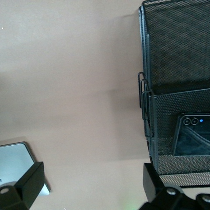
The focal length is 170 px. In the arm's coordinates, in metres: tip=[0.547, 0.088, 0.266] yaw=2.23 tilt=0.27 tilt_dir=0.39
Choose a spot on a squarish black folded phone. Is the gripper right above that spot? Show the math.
Squarish black folded phone: pixel (196, 134)
Going straight down, the gripper lands at: (108, 89)
Gap right in the picture ≈ 0.159 m
Gap up in the picture ≈ -0.041 m
Picture right, in the arm's axes = (cos(yaw), sin(yaw)) = (cos(2.23), sin(2.23)) = (-0.612, 0.790)
Picture up, in the arm's axes = (-sin(yaw), cos(yaw)) = (-0.790, -0.612)
Move = gap right * picture right + gap up * picture up = 0.159 * (-0.612, 0.790) + (-0.041) * (-0.790, -0.612) = (-0.065, 0.151) m
Target = tip + move = (0.547, 0.088) + (-0.065, 0.151) = (0.482, 0.239) m
Distance to move = sqrt((-0.065)^2 + 0.151^2) = 0.164 m
Lined up (within 0.02 m)? 0.164 >= 0.02, so no
